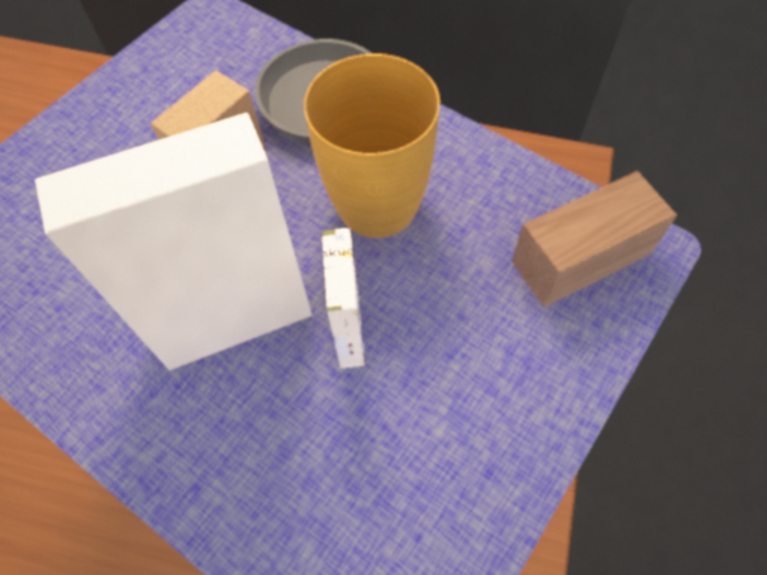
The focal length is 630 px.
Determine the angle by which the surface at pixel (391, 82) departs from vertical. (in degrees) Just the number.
1
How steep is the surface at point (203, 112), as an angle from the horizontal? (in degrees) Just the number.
0
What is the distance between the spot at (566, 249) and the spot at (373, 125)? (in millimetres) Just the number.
191
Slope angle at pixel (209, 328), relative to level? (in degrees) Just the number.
90
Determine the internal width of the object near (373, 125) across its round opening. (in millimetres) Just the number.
93
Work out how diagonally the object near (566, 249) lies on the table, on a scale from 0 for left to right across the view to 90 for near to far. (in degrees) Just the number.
27
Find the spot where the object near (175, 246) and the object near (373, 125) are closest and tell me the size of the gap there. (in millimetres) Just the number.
51
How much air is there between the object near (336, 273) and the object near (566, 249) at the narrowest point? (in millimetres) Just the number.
131
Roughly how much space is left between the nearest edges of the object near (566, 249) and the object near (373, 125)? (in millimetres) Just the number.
81
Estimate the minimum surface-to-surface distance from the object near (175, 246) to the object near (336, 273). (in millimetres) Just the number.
20
